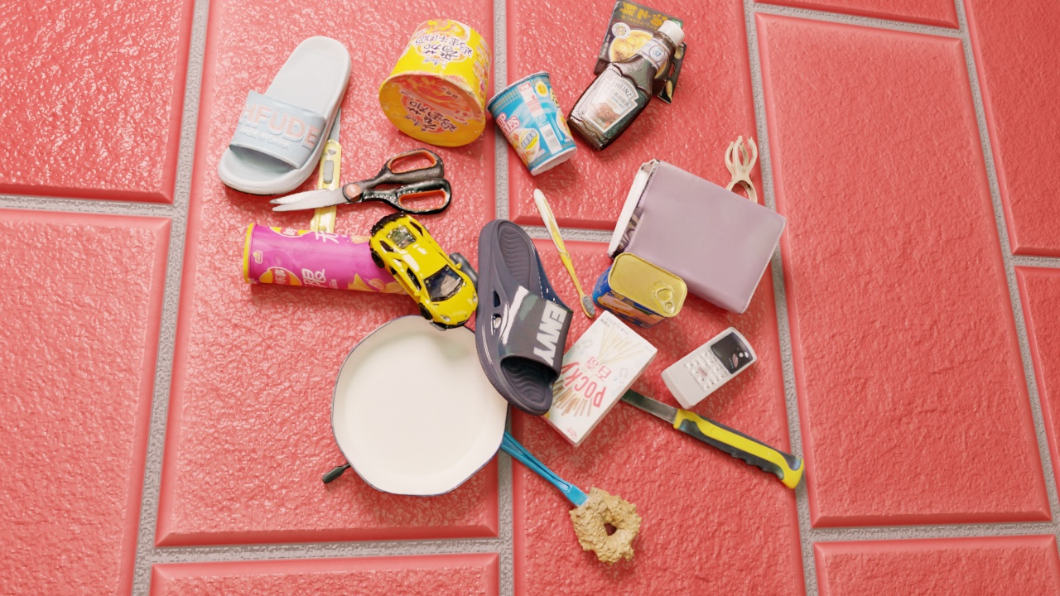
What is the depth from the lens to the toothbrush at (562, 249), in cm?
101.3
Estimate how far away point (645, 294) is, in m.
0.96
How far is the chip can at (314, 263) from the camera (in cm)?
91.7
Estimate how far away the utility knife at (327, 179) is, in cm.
97.6
